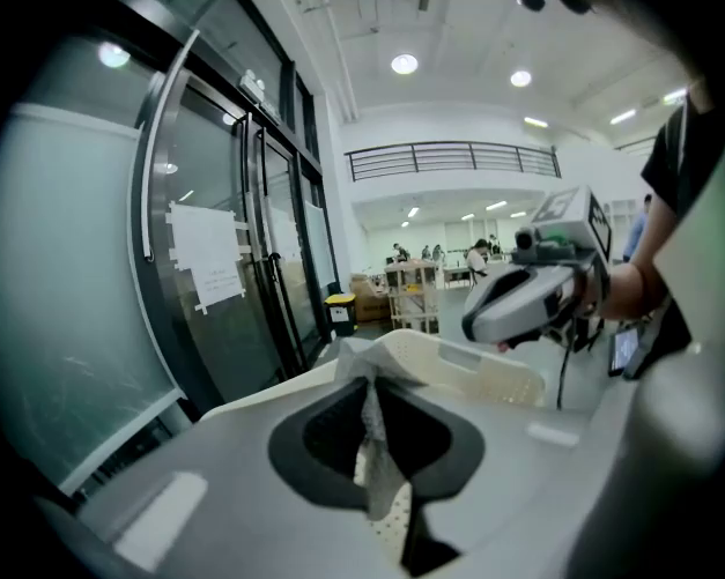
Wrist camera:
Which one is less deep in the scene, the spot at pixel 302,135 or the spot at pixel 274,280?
the spot at pixel 274,280
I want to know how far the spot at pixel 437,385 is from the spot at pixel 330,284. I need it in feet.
8 feet
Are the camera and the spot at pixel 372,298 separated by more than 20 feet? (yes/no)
no
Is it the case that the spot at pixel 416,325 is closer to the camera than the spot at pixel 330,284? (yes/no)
yes
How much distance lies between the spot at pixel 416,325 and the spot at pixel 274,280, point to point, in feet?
5 feet
